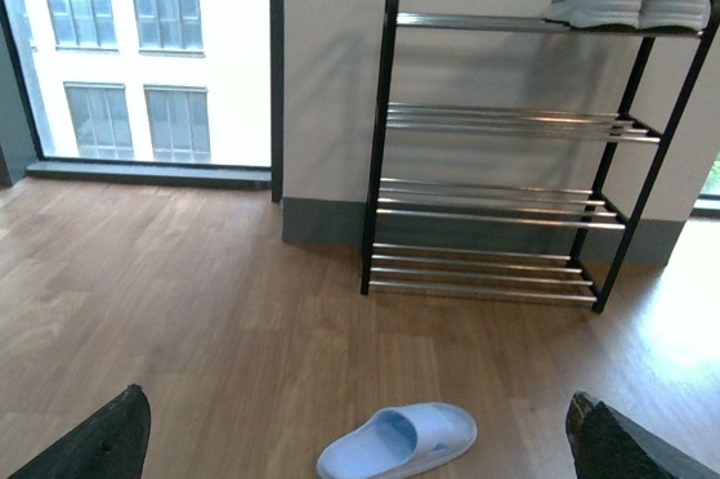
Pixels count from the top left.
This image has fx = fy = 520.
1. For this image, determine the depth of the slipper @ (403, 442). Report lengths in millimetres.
715mm.
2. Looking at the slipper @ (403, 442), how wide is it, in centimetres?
My estimate is 9.8cm.
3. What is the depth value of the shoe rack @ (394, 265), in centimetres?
It's roughly 121.1cm from the lens.
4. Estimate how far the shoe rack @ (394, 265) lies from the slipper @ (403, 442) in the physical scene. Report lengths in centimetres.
~57.1cm
